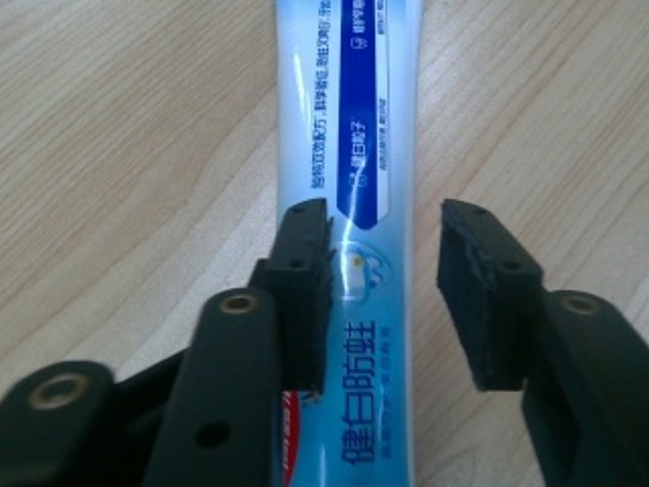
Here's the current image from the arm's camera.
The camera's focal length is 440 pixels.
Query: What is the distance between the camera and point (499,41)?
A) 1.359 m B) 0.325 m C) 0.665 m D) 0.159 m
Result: D)
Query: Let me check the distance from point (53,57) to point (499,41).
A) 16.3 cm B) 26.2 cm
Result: A)
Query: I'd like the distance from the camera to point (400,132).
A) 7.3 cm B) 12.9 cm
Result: B)
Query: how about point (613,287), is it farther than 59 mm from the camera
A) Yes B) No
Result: A)
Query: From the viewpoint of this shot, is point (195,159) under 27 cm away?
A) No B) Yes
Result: B)
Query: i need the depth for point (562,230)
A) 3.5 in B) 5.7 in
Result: B)
